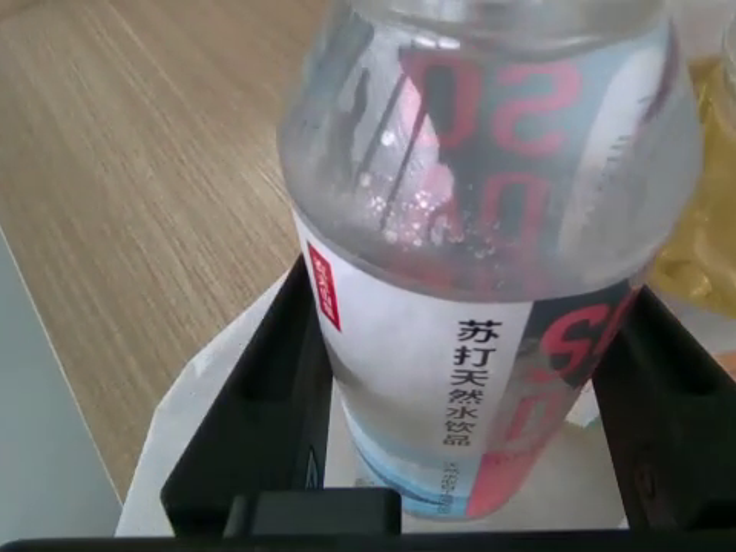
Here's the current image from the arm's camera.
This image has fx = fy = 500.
distance from camera to the surface at (x=660, y=324)? Looks like 8.6 cm.
How far does the surface at (x=216, y=365) lie from the point of view of this shot? Around 24.5 cm.
farther from camera: the surface at (x=486, y=411) or the surface at (x=118, y=181)? Farther: the surface at (x=118, y=181)
Does the gap between the lens and the surface at (x=411, y=318) exceed 10 cm? Answer yes or no. no
depth of the surface at (x=106, y=330) Maybe 26.8 cm.
How far apart are the surface at (x=216, y=365) and the surface at (x=486, y=411) in real space, point to point? Roughly 18.6 cm in a straight line.
Quick sanity check: the surface at (x=235, y=212) more than 70 cm out from the camera? Answer yes or no. no
